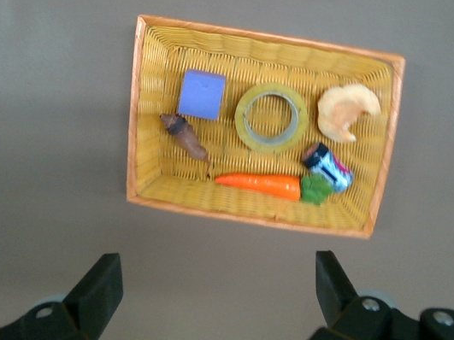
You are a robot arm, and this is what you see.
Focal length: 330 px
> If you stood behind the lens, would the purple cube @ (202, 91) be on your right compared to the tape?
no
> If this photo were flipped left to right, would the purple cube @ (202, 91) appear to the left or right of the tape?
right
